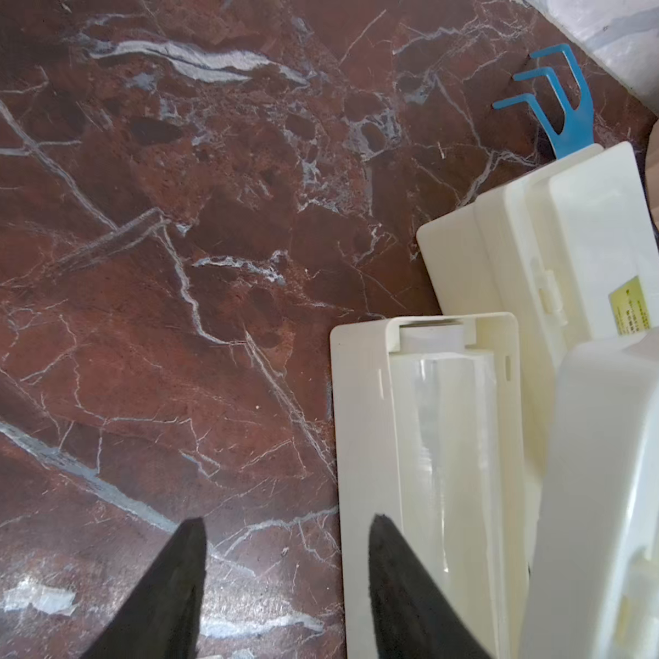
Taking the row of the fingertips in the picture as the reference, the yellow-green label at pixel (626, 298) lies above it.
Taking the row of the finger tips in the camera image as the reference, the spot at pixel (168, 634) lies below it.
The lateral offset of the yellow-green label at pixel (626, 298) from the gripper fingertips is 0.188 m to the right.
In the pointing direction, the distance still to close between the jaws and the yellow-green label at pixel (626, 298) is 0.127 m.
